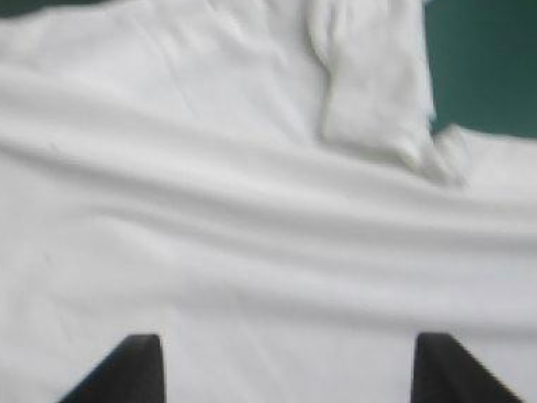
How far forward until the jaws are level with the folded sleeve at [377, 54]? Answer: Estimated 13.8in.
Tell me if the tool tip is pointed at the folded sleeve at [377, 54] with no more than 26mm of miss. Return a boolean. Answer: false
